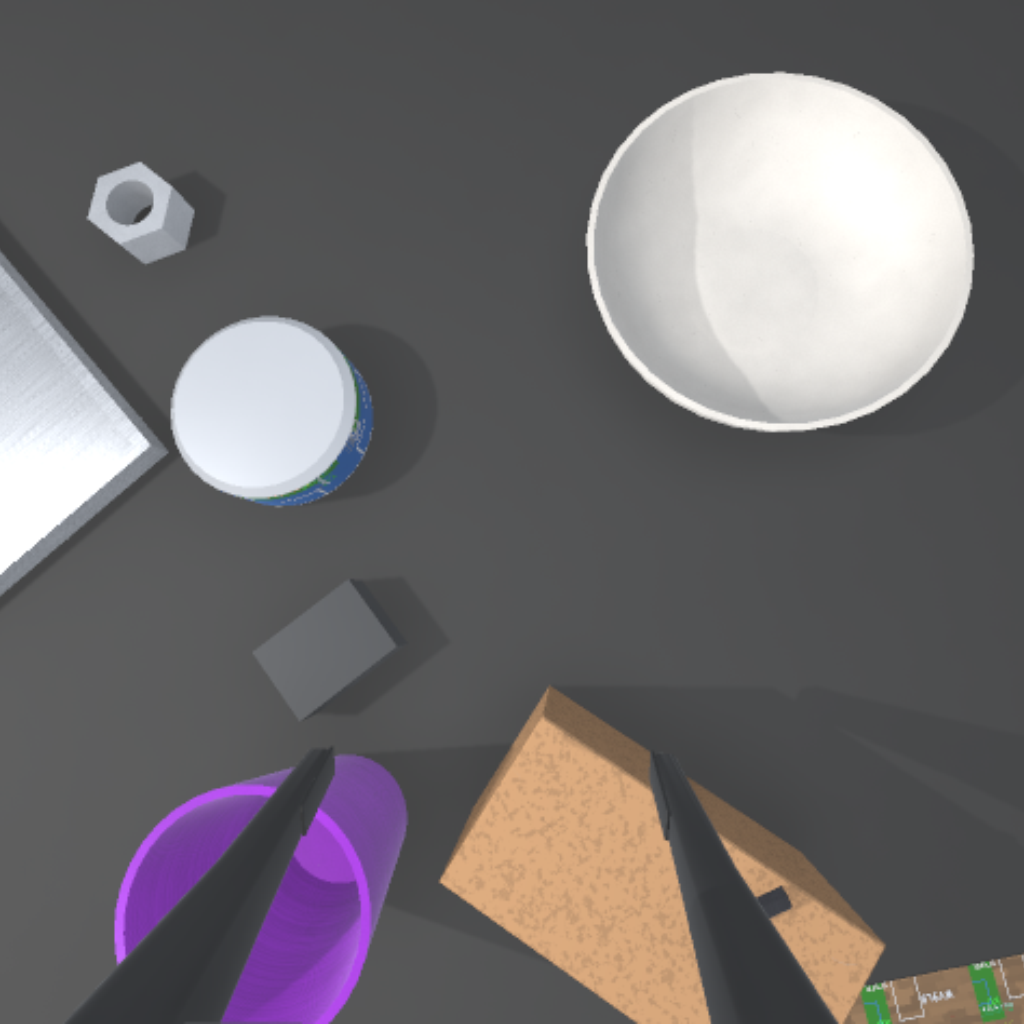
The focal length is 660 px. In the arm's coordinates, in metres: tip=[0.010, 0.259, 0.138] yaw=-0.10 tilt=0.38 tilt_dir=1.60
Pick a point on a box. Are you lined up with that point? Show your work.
Box: at (616, 880)
Where the gripper would land: (525, 693)
Error right in the picture ≈ 0.037 m
Error up in the picture ≈ -0.049 m
Picture right, in the arm's axes = (cos(yaw), sin(yaw)) = (cos(-0.10), sin(-0.10)) = (0.995, -0.100)
Picture up, in the arm's axes = (-sin(yaw), cos(yaw)) = (0.100, 0.995)
Move = error right × picture right + error up × picture up = 0.037 × (0.995, -0.100) + (-0.049) × (0.100, 0.995) = (0.032, -0.052) m
New position = tip + move = (0.010, 0.259) + (0.032, -0.052) = (0.042, 0.207) m
Length of the move = √(0.032² + (-0.052)²) = 0.061 m
Lined up (within 0.02 m)? 0.061 ≥ 0.02, so no
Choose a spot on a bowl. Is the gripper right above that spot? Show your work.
Bowl: at (778, 251)
Where the gripper would land: (525, 693)
Error right in the picture ≈ 0.122 m
Error up in the picture ≈ 0.217 m
Picture right, in the arm's axes = (cos(yaw), sin(yaw)) = (cos(-0.10), sin(-0.10)) = (0.995, -0.100)
Picture up, in the arm's axes = (-sin(yaw), cos(yaw)) = (0.100, 0.995)
Move = error right × picture right + error up × picture up = 0.122 × (0.995, -0.100) + 0.217 × (0.100, 0.995) = (0.143, 0.204) m
New position = tip + move = (0.010, 0.259) + (0.143, 0.204) = (0.153, 0.463) m
Length of the move = √(0.143² + 0.204²) = 0.249 m
Lined up (within 0.02 m)? 0.249 ≥ 0.02, so no
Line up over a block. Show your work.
Block: at (329, 649)
Where the gripper would land: (525, 693)
Error right in the picture ≈ -0.086 m
Error up in the picture ≈ 0.019 m
Picture right, in the arm's axes = (cos(yaw), sin(yaw)) = (cos(-0.10), sin(-0.10)) = (0.995, -0.100)
Picture up, in the arm's axes = (-sin(yaw), cos(yaw)) = (0.100, 0.995)
Move = error right × picture right + error up × picture up = -0.086 × (0.995, -0.100) + 0.019 × (0.100, 0.995) = (-0.084, 0.028) m
New position = tip + move = (0.010, 0.259) + (-0.084, 0.028) = (-0.074, 0.287) m
Length of the move = √((-0.084)² + 0.028²) = 0.089 m
Lined up before moving (within 0.02 m)? 0.089 ≥ 0.02, so no
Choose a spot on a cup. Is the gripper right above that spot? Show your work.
Cup: at (307, 897)
Where the gripper would land: (525, 693)
Error right in the picture ≈ -0.090 m
Error up in the picture ≈ -0.084 m
Picture right, in the arm's axes = (cos(yaw), sin(yaw)) = (cos(-0.10), sin(-0.10)) = (0.995, -0.100)
Picture up, in the arm's axes = (-sin(yaw), cos(yaw)) = (0.100, 0.995)
Move = error right × picture right + error up × picture up = -0.090 × (0.995, -0.100) + (-0.084) × (0.100, 0.995) = (-0.098, -0.075) m
New position = tip + move = (0.010, 0.259) + (-0.098, -0.075) = (-0.088, 0.184) m
Length of the move = √((-0.098)² + (-0.075)²) = 0.123 m
Lined up (within 0.02 m)? 0.123 ≥ 0.02, so no
